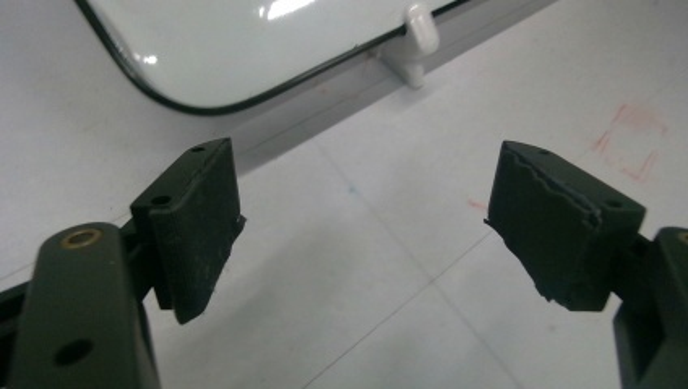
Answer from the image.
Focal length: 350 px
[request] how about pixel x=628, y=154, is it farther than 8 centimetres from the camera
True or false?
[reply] true
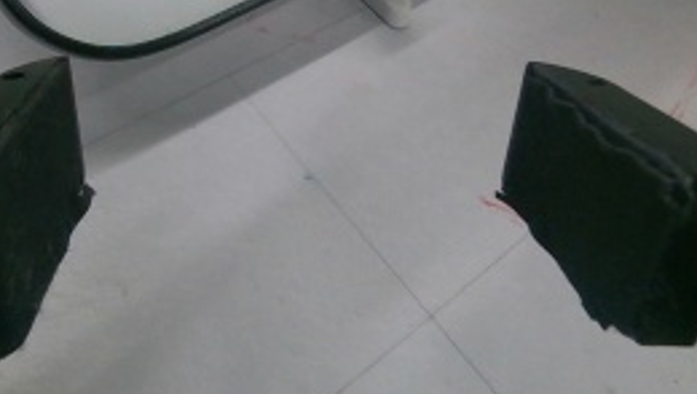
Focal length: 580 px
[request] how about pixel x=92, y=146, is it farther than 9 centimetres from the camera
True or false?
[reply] true
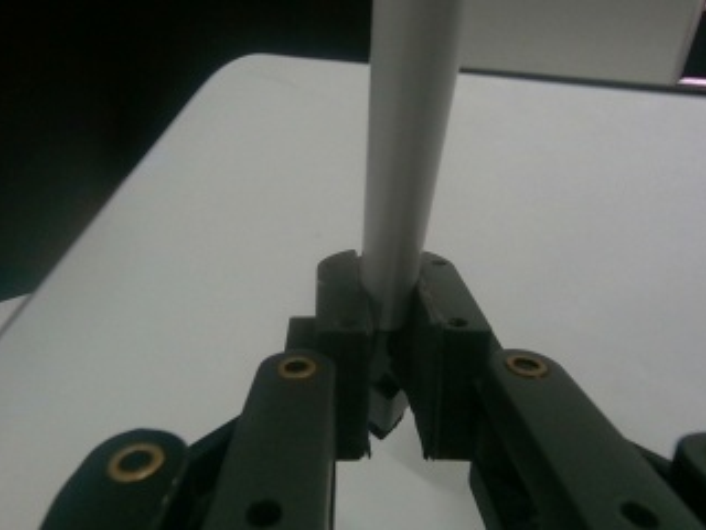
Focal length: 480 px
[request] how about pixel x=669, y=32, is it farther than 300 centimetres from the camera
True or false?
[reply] false
